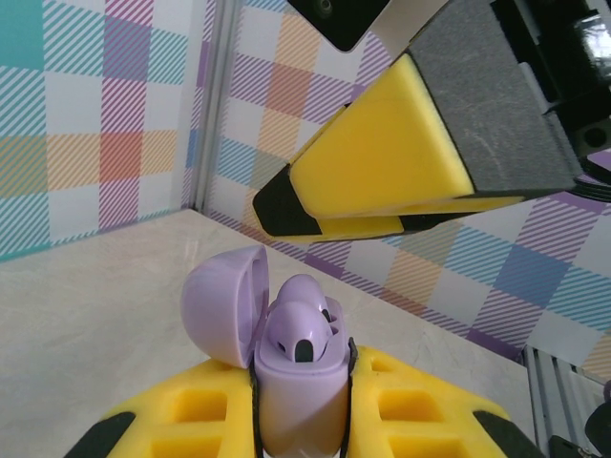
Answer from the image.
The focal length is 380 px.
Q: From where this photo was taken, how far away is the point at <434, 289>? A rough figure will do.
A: It's 71 centimetres away.
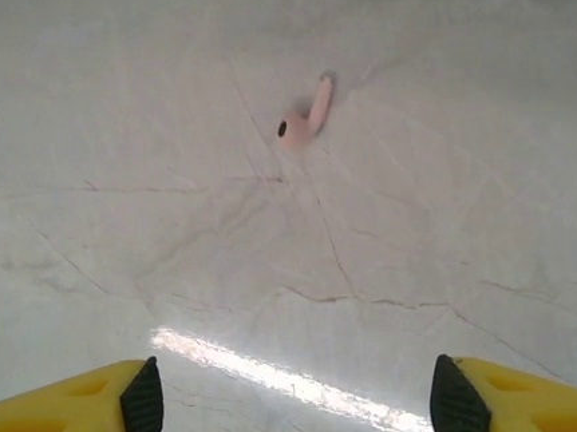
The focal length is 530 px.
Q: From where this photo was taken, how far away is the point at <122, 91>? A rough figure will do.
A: It's 24 centimetres away.
